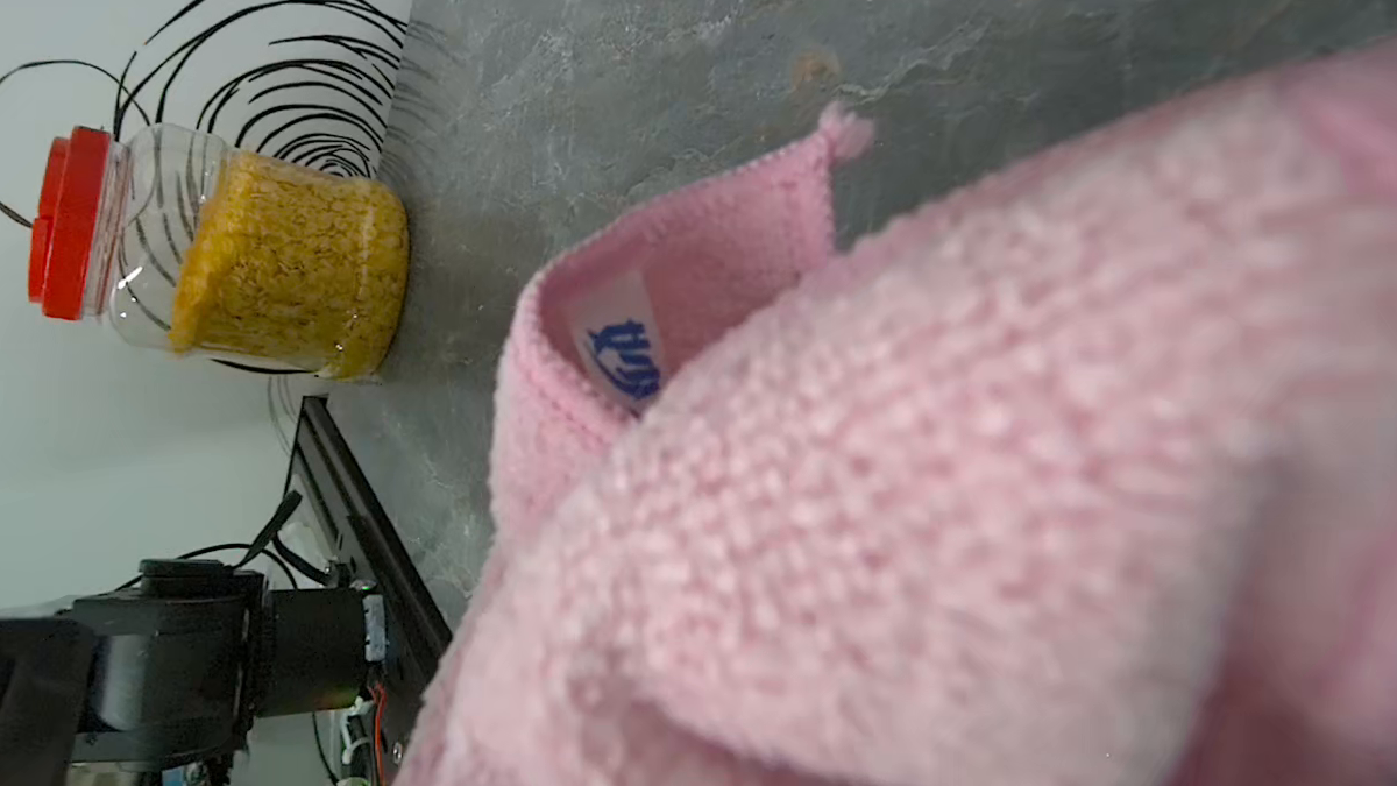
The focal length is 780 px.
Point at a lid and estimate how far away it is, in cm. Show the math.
Pixel: (75, 176)
Edge pixels: (49, 315), (84, 127)
Span in pixels = sqrt((84 - 49)^2 + (315 - 127)^2) = 191 px
True span ≈ 10.3 cm
Distance from the camera = focal length * true span / span in pixels = 780 * 10.3 / 191 = 42.1 cm
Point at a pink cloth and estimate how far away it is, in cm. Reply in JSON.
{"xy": [966, 651], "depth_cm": 4.6}
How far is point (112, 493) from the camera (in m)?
0.661
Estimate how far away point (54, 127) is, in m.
0.583
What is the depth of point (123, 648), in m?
0.365
